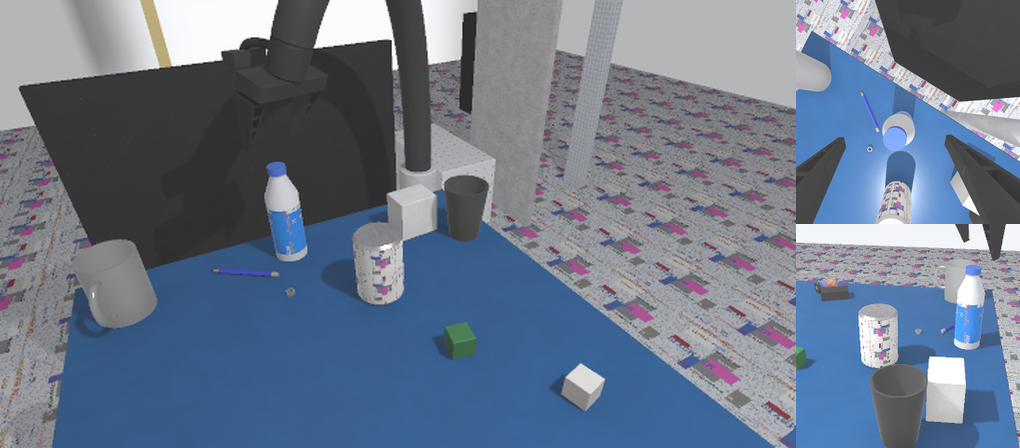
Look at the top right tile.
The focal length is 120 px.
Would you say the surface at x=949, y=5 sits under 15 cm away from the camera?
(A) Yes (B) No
B
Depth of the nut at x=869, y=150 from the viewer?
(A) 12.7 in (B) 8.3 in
A
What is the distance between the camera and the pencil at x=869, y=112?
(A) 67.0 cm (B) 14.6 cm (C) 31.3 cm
C
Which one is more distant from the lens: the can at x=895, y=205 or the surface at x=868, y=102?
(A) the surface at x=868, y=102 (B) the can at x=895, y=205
A
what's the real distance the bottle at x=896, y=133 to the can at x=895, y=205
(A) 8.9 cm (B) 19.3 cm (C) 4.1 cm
B
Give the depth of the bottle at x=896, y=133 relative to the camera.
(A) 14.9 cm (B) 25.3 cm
A
